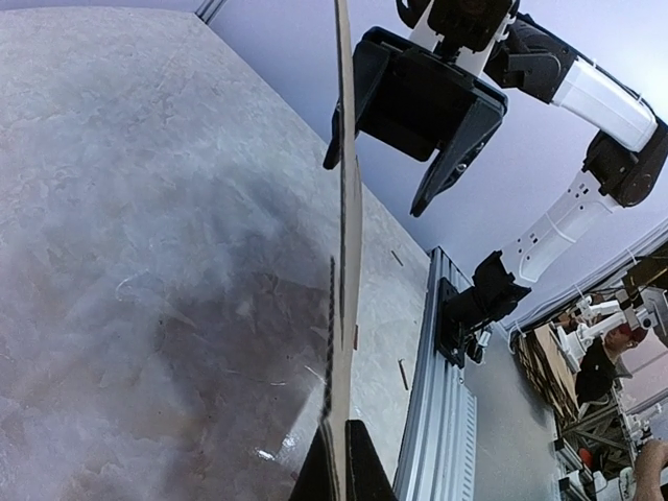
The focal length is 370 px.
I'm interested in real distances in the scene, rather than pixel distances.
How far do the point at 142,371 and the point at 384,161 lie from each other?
0.60 meters

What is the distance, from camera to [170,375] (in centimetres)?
23.3

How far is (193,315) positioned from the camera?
0.906ft

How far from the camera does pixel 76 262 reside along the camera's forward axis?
22.2 centimetres

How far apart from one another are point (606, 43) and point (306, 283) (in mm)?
686

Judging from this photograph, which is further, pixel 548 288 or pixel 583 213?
pixel 548 288

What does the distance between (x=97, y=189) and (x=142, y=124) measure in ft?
0.38

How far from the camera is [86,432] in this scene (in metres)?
0.17

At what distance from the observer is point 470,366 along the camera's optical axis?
0.57 m

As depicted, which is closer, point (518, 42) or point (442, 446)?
point (518, 42)

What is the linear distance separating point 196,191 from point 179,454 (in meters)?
0.25

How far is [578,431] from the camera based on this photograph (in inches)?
105.33

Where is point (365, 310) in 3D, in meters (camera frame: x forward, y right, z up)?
(0.453, 0.038, -0.074)

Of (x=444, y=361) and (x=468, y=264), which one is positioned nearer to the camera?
(x=444, y=361)

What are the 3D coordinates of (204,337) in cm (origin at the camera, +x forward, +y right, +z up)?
(27.2, -10.3, -6.8)

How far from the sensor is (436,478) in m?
0.36

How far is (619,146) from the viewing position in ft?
1.13
